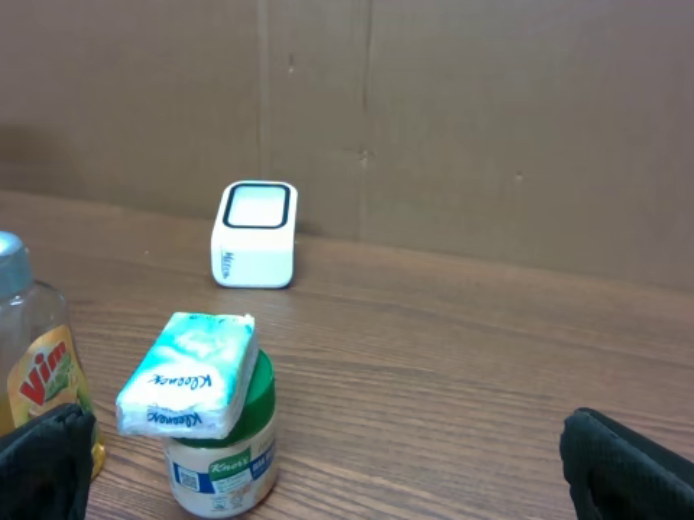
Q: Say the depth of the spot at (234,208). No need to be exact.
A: The spot at (234,208) sits about 0.54 m away.
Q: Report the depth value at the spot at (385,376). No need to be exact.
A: Its depth is about 0.40 m.
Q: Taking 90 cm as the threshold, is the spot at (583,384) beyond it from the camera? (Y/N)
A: N
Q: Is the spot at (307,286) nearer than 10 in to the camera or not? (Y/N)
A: N
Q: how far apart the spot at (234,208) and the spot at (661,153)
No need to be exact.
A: Somewhere around 0.48 m.
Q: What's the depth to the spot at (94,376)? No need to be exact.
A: About 0.38 m from the camera.
